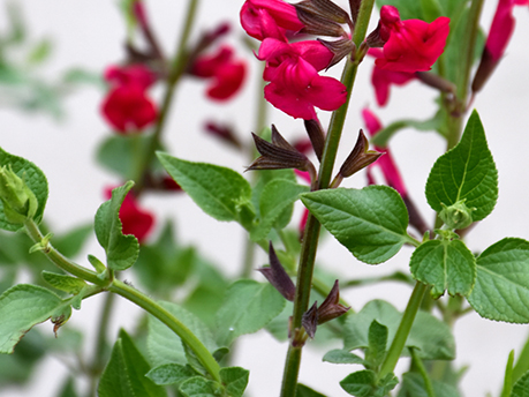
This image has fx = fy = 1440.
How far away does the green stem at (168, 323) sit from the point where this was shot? 27.6 cm
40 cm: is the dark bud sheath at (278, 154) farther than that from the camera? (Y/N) N
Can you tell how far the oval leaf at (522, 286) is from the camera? 26.5 cm
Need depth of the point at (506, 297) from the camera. 26.4 cm
